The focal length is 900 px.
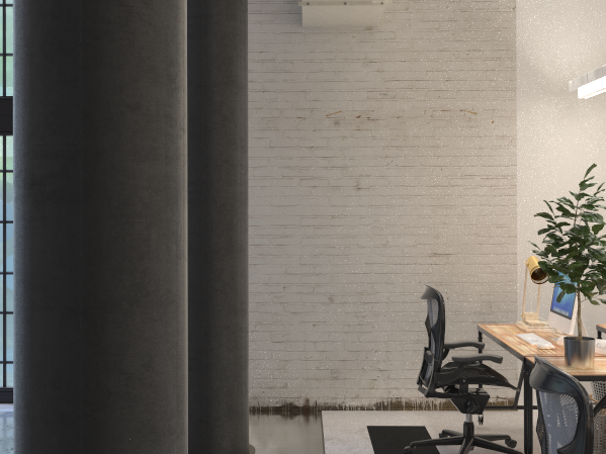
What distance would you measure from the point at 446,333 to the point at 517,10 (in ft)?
8.45

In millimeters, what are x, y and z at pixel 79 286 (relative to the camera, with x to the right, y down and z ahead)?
(-629, 168, 2515)

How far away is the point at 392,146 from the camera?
702 cm

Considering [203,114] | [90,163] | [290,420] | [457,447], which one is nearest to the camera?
[90,163]

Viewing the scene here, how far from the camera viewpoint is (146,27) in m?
2.56

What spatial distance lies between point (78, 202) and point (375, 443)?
4.05 meters

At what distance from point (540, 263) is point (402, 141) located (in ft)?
7.98

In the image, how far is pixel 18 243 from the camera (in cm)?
262

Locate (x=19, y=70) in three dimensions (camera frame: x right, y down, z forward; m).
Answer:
(-0.83, -0.46, 2.60)

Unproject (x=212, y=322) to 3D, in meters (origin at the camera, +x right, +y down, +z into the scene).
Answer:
(-0.56, 0.59, 5.62)

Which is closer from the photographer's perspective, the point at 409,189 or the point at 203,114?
the point at 203,114

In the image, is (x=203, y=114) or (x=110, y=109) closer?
(x=110, y=109)

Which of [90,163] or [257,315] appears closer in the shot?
[90,163]

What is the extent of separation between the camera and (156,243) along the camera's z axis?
260cm

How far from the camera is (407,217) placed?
703 cm

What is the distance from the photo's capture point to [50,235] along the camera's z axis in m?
2.53

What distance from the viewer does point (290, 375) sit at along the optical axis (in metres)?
7.06

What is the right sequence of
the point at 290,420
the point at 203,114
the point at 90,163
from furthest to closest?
the point at 290,420 > the point at 203,114 > the point at 90,163

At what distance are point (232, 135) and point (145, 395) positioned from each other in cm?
325

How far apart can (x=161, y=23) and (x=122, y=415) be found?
113 cm

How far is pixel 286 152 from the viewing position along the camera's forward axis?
7017 mm

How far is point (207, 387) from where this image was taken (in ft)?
18.5

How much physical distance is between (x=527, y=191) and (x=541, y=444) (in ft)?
13.5
